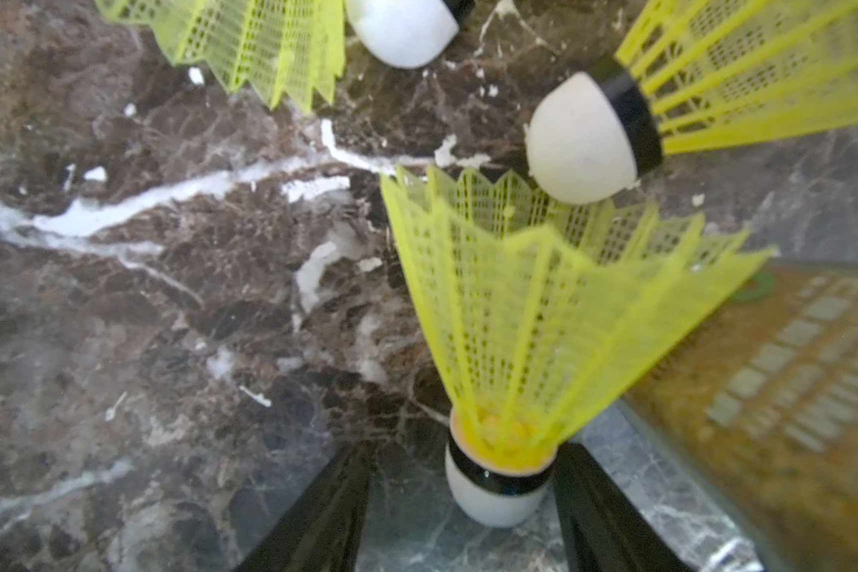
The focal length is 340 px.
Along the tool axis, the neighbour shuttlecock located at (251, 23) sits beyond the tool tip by 0.045 meters.
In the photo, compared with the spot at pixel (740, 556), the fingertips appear higher.
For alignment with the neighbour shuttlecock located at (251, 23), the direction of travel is left.
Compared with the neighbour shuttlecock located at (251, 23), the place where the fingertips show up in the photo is lower.
